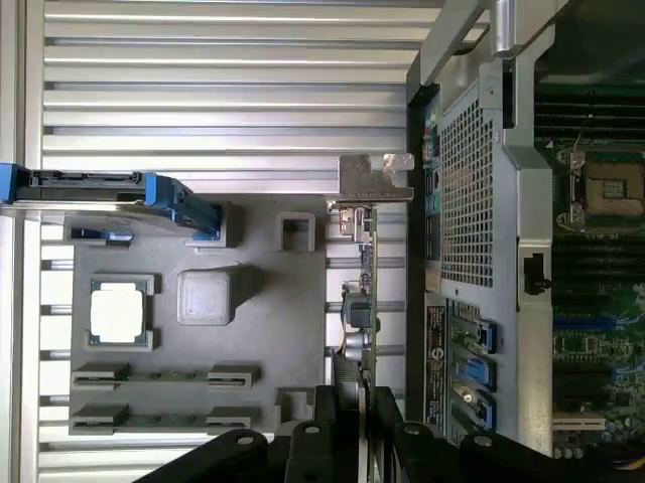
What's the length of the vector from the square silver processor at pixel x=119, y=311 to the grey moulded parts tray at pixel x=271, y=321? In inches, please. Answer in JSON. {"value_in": 5.0}
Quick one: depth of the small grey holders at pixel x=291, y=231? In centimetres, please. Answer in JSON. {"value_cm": 33.0}
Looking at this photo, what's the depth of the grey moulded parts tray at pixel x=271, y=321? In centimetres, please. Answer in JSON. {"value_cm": 34.8}
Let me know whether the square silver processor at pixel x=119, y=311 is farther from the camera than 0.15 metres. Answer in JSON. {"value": true}
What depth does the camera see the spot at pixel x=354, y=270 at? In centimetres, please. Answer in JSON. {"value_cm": 35.8}
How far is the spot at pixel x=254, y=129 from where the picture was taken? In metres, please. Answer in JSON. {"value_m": 0.358}
